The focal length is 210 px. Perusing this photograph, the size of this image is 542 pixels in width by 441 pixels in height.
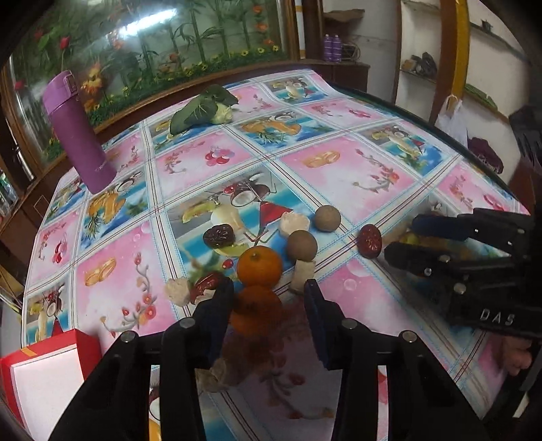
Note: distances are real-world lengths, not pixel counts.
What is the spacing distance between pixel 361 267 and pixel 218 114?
1.107 ft

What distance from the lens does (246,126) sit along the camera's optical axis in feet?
1.073

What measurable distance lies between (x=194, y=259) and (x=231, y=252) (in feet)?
0.109

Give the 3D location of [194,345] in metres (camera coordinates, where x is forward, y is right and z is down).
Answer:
(0.068, -0.029, 0.045)

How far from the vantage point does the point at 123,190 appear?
0.258 meters

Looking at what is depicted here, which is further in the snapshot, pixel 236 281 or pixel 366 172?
pixel 366 172

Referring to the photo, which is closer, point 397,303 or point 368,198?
point 397,303

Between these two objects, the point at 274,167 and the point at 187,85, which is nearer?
the point at 274,167

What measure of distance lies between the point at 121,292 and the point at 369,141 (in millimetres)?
362

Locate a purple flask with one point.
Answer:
[79, 132]

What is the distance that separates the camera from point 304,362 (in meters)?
0.113

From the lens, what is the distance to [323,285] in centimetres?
14.6

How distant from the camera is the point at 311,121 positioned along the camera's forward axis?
0.320 metres

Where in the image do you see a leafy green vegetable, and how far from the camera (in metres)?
[203,108], 0.321 metres

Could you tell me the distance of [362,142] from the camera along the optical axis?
26.6 cm

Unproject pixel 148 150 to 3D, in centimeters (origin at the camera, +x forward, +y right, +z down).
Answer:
(33.3, -23.1, -15.2)

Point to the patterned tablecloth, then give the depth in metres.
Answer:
[338,176], 0.219 metres

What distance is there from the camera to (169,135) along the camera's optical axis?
35.5 cm

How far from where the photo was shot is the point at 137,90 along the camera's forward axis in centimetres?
80.9

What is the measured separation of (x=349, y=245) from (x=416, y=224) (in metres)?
0.069
